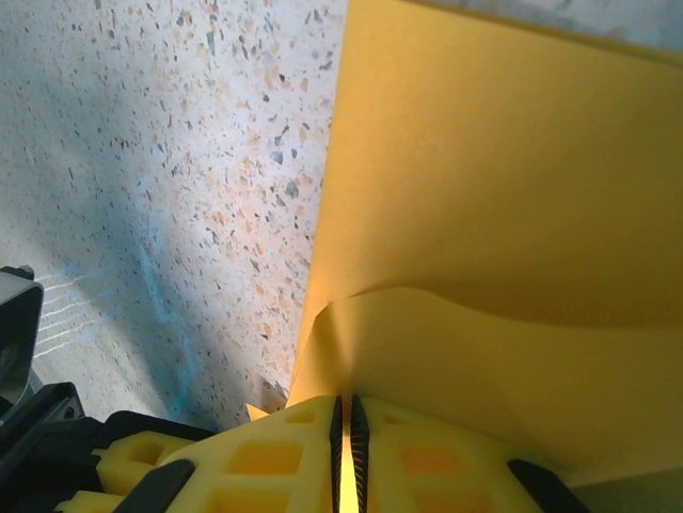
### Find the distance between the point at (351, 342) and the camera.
3.3 inches

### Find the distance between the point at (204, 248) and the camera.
4.7 inches

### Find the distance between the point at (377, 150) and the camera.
2.6 inches

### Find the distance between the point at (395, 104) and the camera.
2.4 inches

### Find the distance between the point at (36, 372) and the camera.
20.1 inches

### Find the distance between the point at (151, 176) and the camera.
5.0 inches

